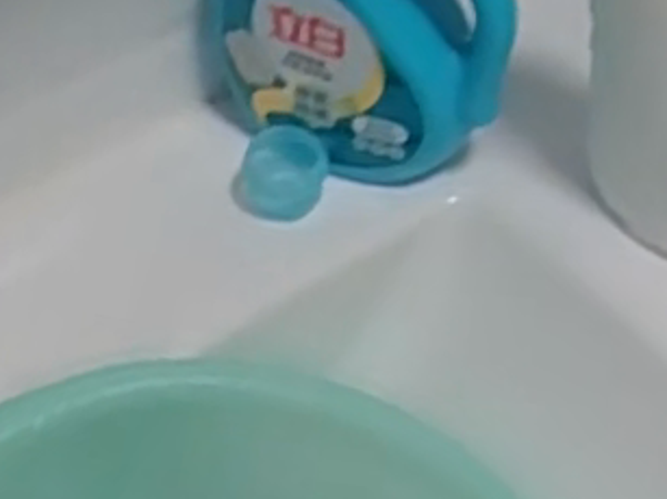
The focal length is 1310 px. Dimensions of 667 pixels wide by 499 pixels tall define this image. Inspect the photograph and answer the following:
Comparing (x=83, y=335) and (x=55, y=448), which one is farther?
(x=83, y=335)

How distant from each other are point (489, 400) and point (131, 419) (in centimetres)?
18.5

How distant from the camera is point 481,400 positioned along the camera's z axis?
662 millimetres

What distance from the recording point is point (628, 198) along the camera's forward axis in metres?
0.627

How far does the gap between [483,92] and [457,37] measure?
3.2 centimetres

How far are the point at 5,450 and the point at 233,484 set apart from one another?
0.102 m

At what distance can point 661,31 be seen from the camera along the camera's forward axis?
0.540 meters

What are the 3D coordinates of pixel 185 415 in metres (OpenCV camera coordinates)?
(-0.066, 0.073, 0.581)

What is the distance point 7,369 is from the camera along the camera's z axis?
0.648m

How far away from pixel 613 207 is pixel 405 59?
13.0 centimetres

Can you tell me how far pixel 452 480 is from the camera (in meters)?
0.558

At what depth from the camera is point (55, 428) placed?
1.911 feet

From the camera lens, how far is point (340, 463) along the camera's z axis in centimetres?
57.7

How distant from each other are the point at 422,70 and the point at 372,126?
0.144 ft

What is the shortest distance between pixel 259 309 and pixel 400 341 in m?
0.075

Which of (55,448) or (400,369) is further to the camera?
(400,369)

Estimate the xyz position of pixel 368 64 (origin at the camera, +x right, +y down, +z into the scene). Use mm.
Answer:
(16, -87, 608)

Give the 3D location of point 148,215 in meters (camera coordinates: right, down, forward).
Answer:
(-0.098, -0.018, 0.687)

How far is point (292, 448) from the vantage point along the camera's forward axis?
57.9cm

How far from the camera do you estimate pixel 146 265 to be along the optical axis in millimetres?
683
